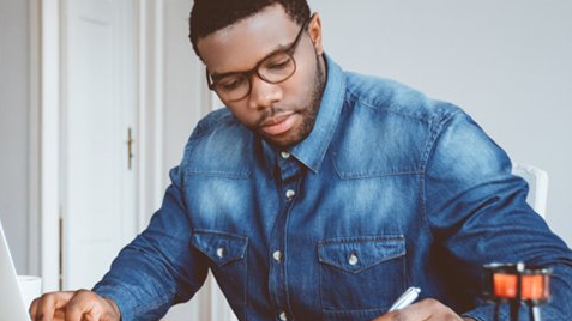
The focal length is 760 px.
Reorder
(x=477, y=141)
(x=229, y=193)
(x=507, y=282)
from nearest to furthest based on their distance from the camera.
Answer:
(x=507, y=282) → (x=477, y=141) → (x=229, y=193)

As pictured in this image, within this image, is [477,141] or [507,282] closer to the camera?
[507,282]

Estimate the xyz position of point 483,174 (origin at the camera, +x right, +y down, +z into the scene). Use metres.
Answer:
(0.32, 0.02, 1.21)

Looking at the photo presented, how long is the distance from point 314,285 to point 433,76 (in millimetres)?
1229

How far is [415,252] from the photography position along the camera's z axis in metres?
1.30

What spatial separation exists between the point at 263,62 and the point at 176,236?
1.42ft

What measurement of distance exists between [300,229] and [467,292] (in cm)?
31

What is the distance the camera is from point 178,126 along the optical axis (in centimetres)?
346

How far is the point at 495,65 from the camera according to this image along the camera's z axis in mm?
2262

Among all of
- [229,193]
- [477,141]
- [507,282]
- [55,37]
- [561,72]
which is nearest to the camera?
[507,282]

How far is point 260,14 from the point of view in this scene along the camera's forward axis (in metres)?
1.30

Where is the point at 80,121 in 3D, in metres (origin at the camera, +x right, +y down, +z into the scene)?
(-0.99, -0.19, 3.61)

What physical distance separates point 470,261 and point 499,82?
1.18 meters

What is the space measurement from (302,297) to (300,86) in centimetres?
38

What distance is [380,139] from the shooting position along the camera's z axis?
1365mm

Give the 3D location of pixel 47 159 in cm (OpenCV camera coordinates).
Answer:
(-112, 0, 350)

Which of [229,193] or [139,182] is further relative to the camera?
[139,182]

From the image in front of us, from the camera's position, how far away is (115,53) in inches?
148

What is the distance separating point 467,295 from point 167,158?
239 cm

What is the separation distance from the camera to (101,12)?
3715 mm

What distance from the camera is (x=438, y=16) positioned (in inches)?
93.8

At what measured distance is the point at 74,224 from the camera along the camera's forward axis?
141 inches

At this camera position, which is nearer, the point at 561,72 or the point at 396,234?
the point at 396,234
